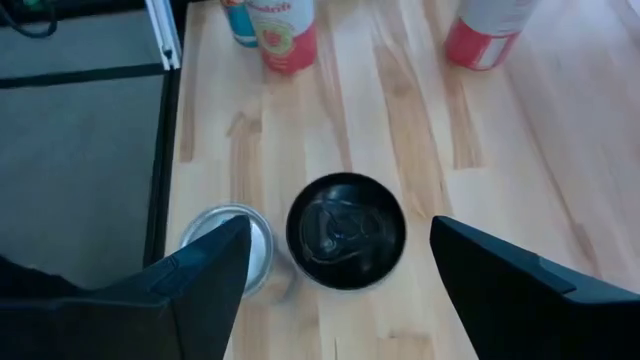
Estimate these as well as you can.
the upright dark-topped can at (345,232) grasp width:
5.4 cm
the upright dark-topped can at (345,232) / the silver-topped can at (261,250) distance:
5.0 cm
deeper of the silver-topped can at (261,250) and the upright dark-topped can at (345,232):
the silver-topped can
